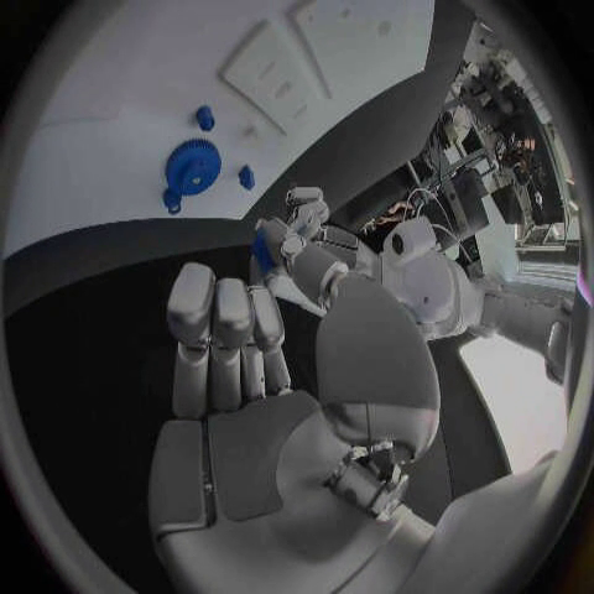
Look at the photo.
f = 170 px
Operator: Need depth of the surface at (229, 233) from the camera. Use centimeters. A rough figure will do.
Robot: 36
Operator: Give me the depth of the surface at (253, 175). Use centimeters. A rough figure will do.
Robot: 20
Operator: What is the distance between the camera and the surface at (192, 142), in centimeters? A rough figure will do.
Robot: 12
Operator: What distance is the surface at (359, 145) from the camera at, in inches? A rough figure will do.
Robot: 11
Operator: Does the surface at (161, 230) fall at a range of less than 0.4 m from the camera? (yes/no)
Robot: Yes
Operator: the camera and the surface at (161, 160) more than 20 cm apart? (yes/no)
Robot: No
